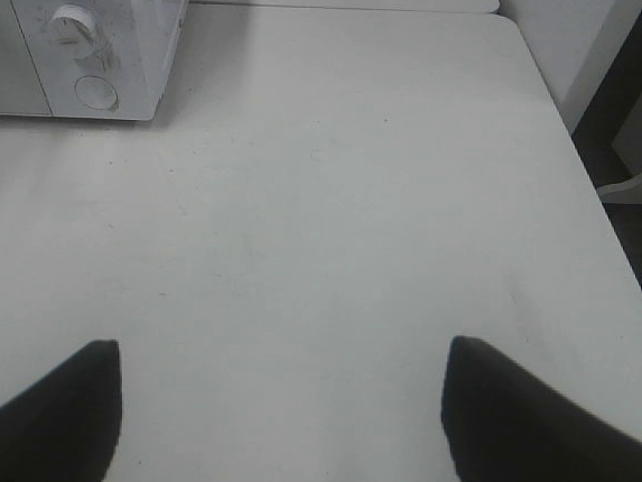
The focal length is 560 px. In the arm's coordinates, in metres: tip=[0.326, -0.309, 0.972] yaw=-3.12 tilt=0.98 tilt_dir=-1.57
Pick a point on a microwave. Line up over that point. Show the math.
Microwave: at (143, 42)
Where the gripper would land: below the picture
Offset right in the picture ≈ -0.103 m
Offset up in the picture ≈ 0.358 m
Picture right, in the arm's axes = (cos(yaw), sin(yaw)) = (cos(-3.12), sin(-3.12)) = (-1.000, -0.022)
Picture up, in the arm's axes = (-sin(yaw), cos(yaw)) = (0.022, -1.000)
Move = offset right × picture right + offset up × picture up = -0.103 × (-1.000, -0.022) + 0.358 × (0.022, -1.000) = (0.111, -0.356) m
Target = tip + move = (0.326, -0.309) + (0.111, -0.356) = (0.437, -0.665) m
Distance to move = √(0.111² + (-0.356)²) = 0.373 m
Lined up before the move (within 0.02 m)? 0.373 ≥ 0.02, so no
